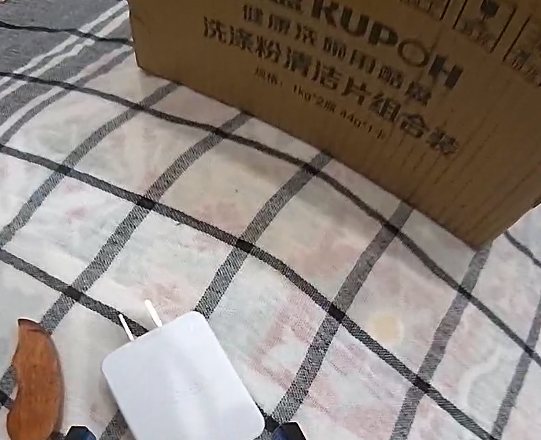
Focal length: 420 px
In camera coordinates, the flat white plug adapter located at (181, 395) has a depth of 13.8 cm.
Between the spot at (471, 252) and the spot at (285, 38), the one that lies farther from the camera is the spot at (471, 252).
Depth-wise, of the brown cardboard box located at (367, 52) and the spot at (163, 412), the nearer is the spot at (163, 412).
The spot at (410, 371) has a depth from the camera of 18.0 cm.
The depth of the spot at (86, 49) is 26.7 cm.
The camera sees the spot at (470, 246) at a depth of 22.2 cm.
